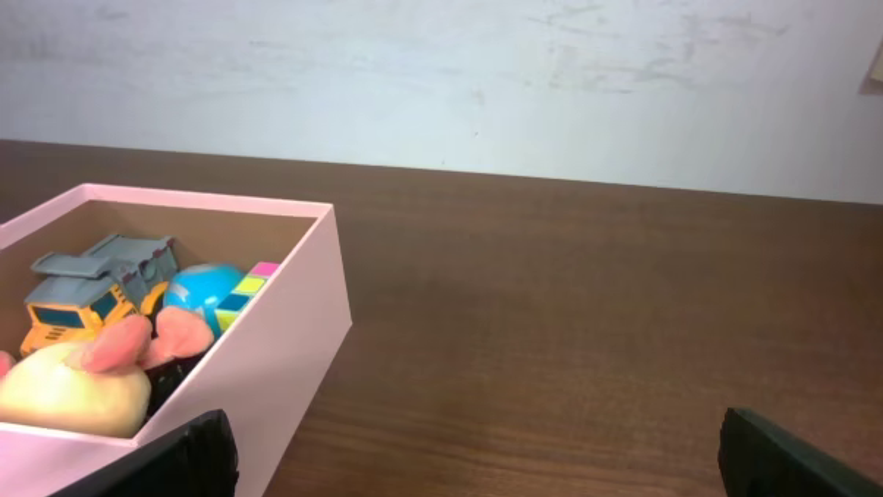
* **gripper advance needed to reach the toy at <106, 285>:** 190 millimeters.
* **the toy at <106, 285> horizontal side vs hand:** Left.
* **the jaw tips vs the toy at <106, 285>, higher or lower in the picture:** Lower.
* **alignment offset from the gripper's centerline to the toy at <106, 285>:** Left: 227 millimeters / down: 65 millimeters.
